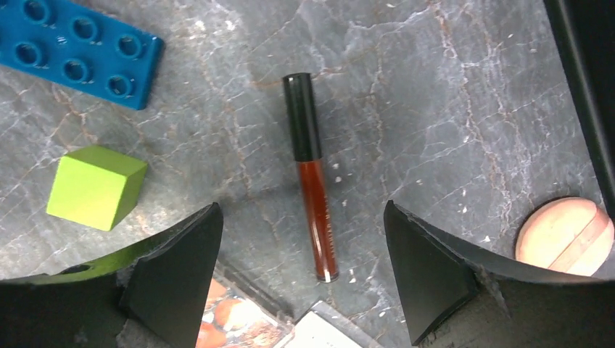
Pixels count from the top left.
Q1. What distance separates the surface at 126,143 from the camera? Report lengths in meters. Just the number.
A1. 0.141

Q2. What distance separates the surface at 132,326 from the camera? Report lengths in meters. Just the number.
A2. 0.072

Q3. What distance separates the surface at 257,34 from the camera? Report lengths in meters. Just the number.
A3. 0.138

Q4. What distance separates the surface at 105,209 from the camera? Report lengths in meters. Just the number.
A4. 0.123

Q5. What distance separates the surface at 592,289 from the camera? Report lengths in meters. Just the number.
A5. 0.043

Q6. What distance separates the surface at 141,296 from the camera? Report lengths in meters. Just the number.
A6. 0.075

